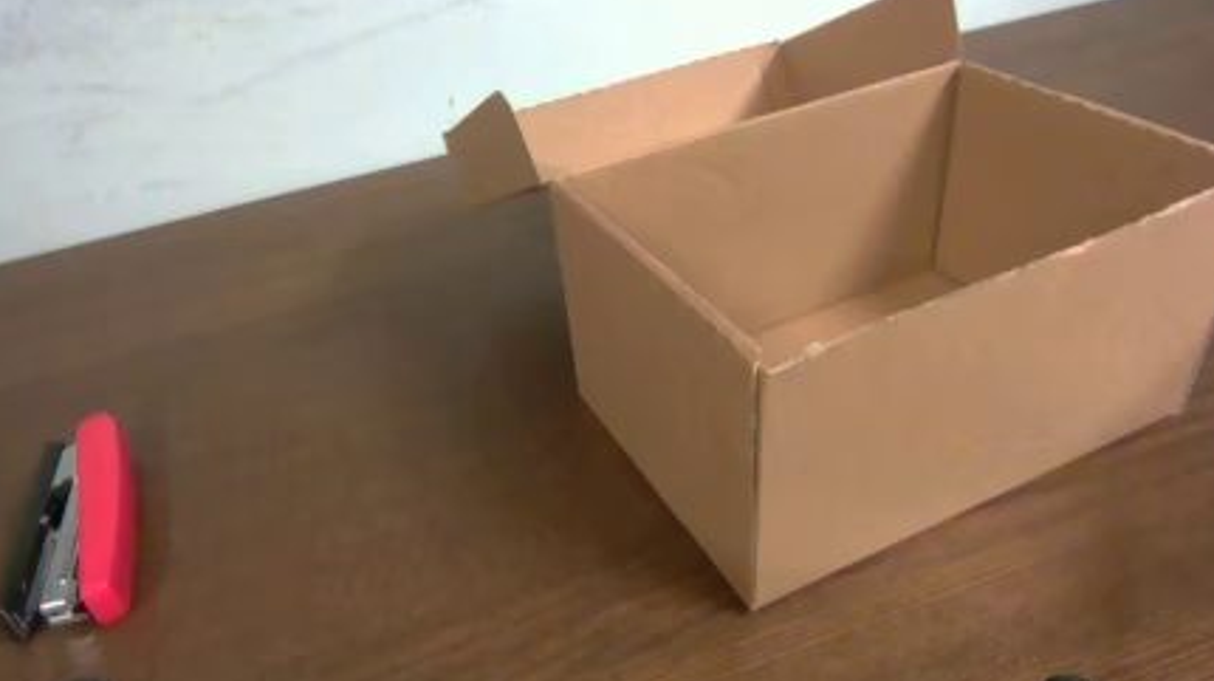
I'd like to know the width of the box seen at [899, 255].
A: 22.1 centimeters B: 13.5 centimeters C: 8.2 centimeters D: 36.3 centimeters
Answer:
A
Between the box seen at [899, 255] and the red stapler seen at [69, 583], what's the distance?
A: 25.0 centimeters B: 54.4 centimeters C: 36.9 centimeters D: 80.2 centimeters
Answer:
C
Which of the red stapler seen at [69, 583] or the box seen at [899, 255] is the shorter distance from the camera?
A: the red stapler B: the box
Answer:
A
